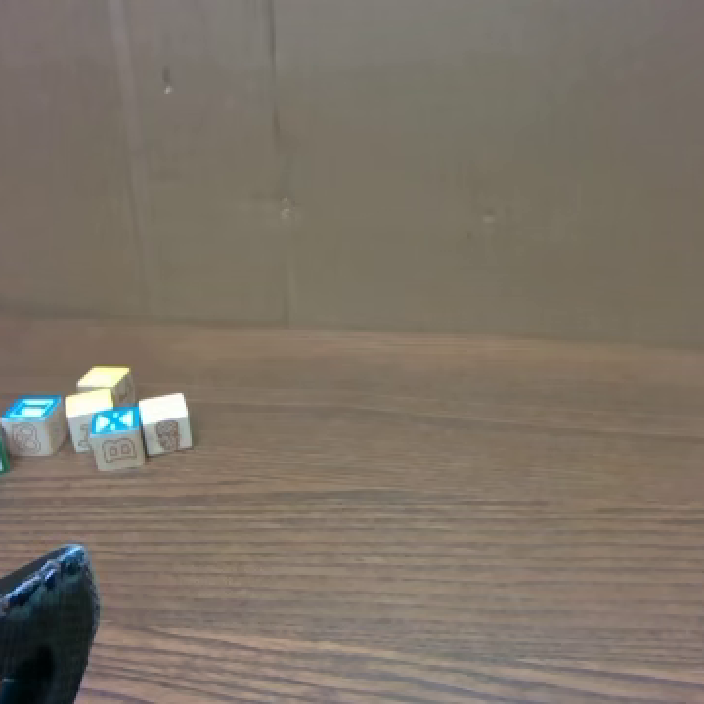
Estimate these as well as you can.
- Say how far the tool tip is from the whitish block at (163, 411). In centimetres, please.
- ~37.9 cm.
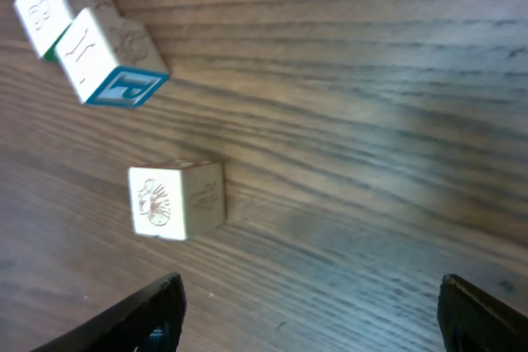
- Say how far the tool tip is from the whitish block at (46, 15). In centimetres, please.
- ~17.1 cm.
